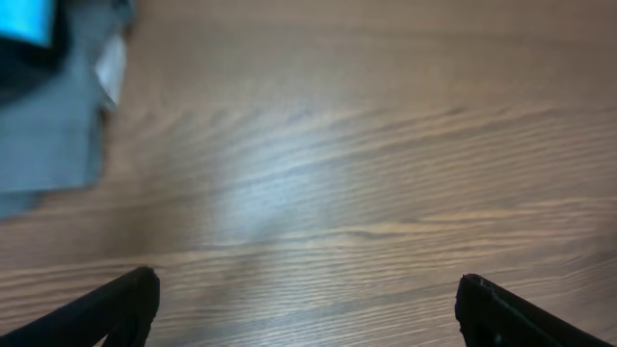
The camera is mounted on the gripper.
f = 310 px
Query: Compared with panning right, does panning the camera left carry less or more chance of the small white tag seen at (111, 67) blocking the middle of the view? Format: JSON
Result: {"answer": "more"}
Query: If the robot turned its wrist camera as little as possible so that the small white tag seen at (111, 67) ended up dead centre, would it turn left or right? Format: JSON
Result: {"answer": "left"}
